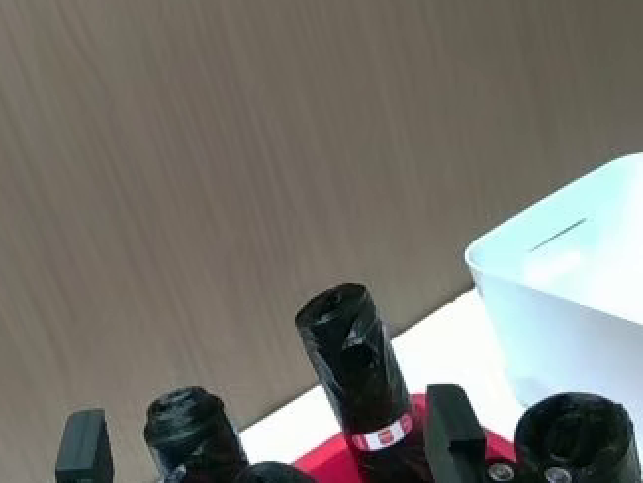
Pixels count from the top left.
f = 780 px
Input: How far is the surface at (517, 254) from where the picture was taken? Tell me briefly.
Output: Measured from the camera, the surface at (517, 254) is 0.569 m away.
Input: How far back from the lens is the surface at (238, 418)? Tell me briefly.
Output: The surface at (238, 418) appears at a camera distance of 0.628 m.
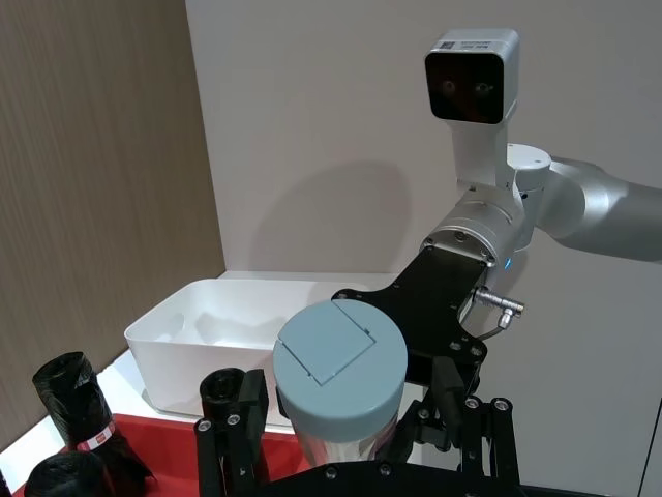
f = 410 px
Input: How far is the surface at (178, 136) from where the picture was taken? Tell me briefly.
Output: Measured from the camera, the surface at (178, 136) is 0.840 m away.
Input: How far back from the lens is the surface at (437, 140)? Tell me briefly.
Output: The surface at (437, 140) appears at a camera distance of 0.845 m.
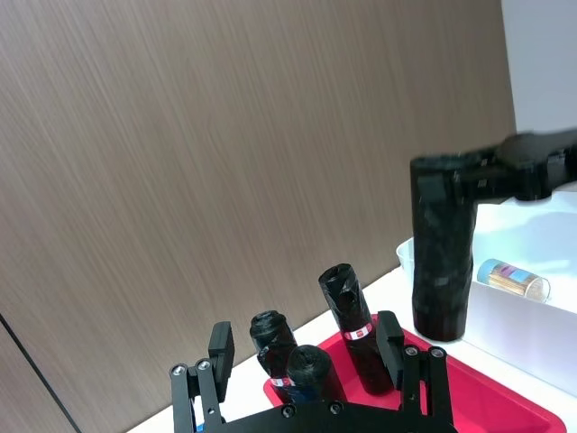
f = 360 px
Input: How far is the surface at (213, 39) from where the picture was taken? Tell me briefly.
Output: Measured from the camera, the surface at (213, 39) is 0.500 m away.
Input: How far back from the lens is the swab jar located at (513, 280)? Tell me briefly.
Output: The swab jar located at (513, 280) appears at a camera distance of 0.490 m.
